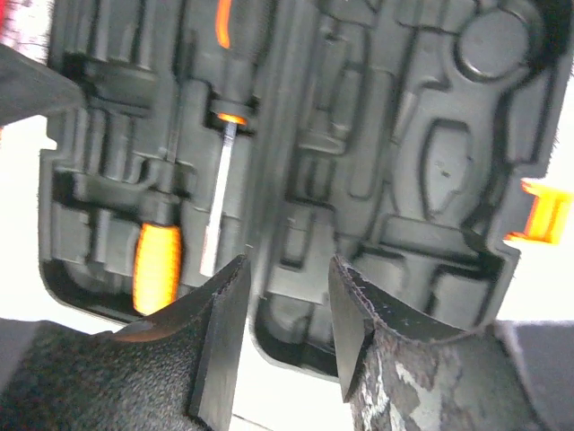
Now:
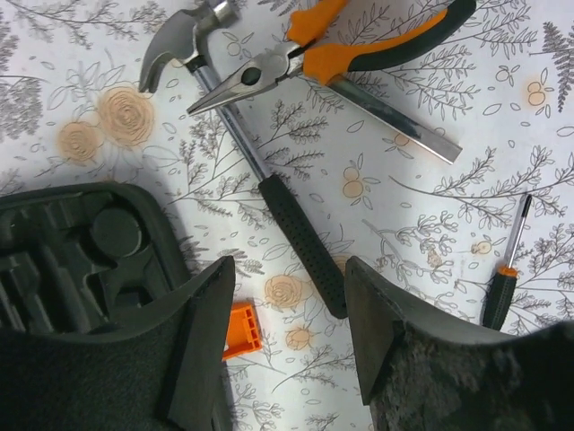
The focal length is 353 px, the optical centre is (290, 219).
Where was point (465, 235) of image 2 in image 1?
out of view
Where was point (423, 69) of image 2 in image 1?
out of view
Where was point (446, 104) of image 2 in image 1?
out of view
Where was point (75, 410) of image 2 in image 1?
on the gripper
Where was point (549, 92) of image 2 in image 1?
out of view
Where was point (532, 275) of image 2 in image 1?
out of view
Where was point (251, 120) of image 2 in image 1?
out of view
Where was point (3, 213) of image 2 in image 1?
out of view
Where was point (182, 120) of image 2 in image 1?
out of view
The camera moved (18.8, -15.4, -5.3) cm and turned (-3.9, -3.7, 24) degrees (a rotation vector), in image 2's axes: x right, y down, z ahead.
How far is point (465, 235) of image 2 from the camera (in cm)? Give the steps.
Match in image 1: out of view, so can't triangulate
Estimated depth ≈ 22.7 cm
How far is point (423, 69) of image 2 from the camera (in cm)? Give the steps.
Match in image 1: out of view, so can't triangulate
Estimated depth ≈ 20.4 cm
